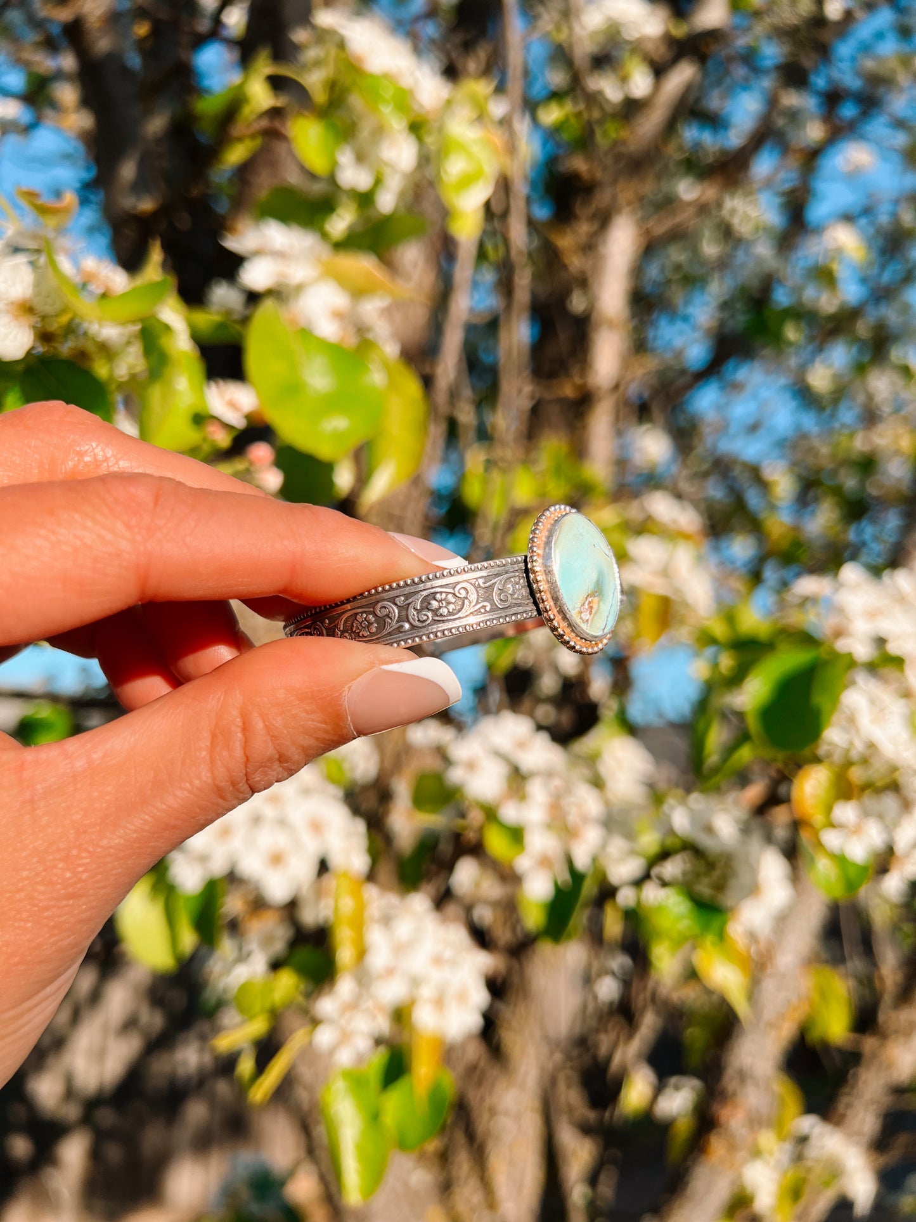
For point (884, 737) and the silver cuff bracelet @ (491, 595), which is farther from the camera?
Point (884, 737), it's more distant.
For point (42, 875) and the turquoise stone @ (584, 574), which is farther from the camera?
The turquoise stone @ (584, 574), it's more distant.
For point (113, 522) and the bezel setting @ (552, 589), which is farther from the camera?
The bezel setting @ (552, 589), it's more distant.
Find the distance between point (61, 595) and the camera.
It's about 14.6 cm away.
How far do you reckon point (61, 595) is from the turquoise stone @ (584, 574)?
Around 8.0 cm.
